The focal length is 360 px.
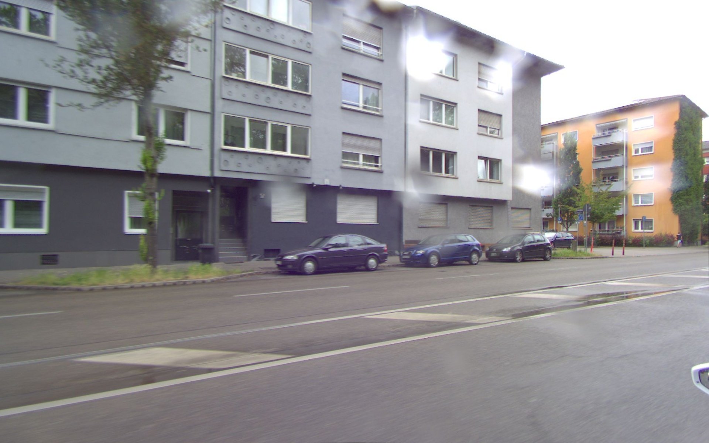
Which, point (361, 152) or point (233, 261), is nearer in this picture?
point (233, 261)

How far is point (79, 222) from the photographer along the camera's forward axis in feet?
42.3

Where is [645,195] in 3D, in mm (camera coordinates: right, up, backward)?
(32563, 3058, -41065)

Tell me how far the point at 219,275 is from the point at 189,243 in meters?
5.84

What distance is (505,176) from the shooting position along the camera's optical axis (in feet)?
81.6

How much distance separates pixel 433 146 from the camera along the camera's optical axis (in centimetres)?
2160

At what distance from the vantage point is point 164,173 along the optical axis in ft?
47.0

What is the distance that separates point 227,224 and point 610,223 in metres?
44.8

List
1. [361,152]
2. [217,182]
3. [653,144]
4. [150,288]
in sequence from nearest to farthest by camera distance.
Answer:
[150,288]
[217,182]
[361,152]
[653,144]

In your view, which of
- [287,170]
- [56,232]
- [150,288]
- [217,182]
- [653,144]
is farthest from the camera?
[653,144]

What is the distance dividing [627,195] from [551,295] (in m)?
43.9

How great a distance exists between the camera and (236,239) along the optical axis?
1685 cm

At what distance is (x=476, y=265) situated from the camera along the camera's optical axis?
14.5 meters

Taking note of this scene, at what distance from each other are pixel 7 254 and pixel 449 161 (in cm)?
2090

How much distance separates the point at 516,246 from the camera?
741 inches

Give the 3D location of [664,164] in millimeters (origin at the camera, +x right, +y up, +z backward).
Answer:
(33316, 6174, -39383)

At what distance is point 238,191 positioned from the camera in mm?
17103

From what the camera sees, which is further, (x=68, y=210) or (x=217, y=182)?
(x=217, y=182)

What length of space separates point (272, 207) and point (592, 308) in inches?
526

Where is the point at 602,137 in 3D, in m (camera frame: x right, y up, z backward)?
(28.81, 9.72, -42.70)

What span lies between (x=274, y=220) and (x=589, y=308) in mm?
13131

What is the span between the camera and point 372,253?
14.1 m

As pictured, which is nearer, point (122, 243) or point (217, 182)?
point (122, 243)
